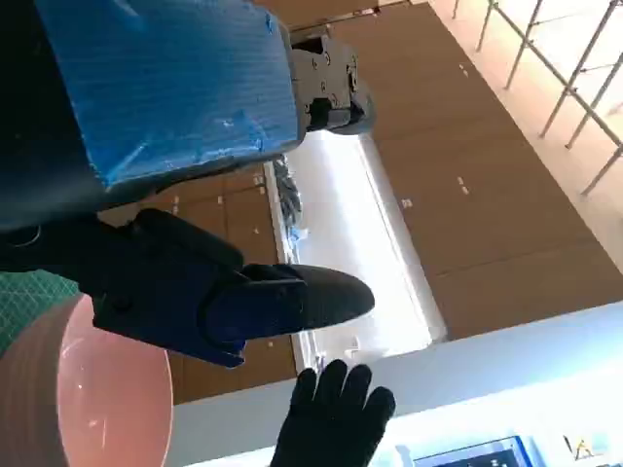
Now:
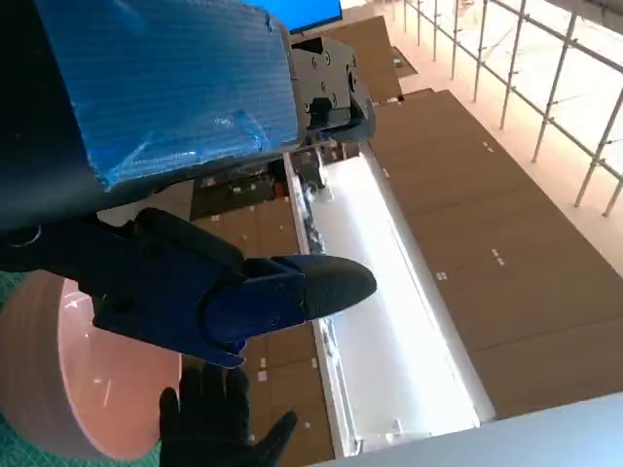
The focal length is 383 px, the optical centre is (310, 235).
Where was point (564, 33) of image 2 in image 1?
out of view
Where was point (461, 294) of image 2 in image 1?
[425, 221]
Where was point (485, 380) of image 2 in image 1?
[440, 303]
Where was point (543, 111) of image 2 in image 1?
[523, 32]
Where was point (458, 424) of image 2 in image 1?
[413, 341]
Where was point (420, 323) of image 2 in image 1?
[383, 249]
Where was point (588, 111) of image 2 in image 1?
[568, 35]
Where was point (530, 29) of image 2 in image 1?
out of view
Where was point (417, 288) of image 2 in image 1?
[382, 215]
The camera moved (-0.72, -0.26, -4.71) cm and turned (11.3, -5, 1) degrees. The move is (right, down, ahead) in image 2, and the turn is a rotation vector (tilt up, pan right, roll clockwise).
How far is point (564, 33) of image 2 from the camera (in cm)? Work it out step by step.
Match in image 1: out of view, so can't triangulate
Depth ~ 297.7 cm
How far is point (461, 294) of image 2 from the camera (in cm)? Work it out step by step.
Match in image 1: (425, 221)
Lens distortion: small
Without the rotation = (425, 221) rotated by (-11.3, 5, -1) degrees = (465, 295)
Disparity in x = 465 - 461 = 4 px, too small to triangulate
Depth ~ 193.7 cm
